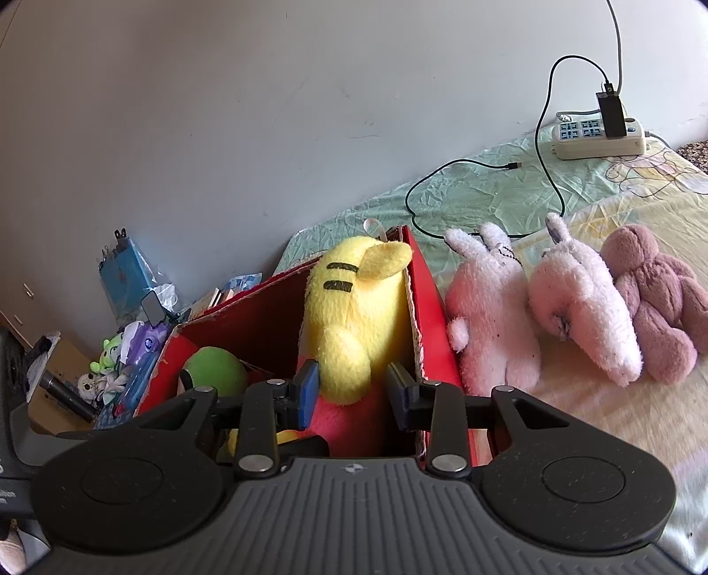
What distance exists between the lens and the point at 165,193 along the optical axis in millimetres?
692

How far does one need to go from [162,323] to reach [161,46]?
0.663m

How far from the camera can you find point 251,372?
1.083ft

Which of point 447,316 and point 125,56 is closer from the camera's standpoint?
point 447,316

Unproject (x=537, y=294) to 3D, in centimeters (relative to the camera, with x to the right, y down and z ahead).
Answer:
(13.9, 0.6, 22.6)

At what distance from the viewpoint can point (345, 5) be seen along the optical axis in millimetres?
422

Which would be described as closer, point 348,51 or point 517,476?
point 517,476

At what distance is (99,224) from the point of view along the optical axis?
0.756 m

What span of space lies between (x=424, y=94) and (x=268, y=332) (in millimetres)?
494

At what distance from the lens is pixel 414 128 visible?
1.872 ft

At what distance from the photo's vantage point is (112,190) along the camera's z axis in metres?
0.685

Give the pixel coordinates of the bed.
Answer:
[597, 419]

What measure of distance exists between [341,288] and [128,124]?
765mm

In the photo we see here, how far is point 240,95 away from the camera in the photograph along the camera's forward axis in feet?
1.781

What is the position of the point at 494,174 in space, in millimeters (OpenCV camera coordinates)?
(231, -189, 496)

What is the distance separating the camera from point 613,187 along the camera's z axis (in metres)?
0.325

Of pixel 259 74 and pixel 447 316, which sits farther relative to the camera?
pixel 259 74

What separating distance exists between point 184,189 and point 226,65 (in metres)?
0.313

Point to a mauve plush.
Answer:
[655,305]
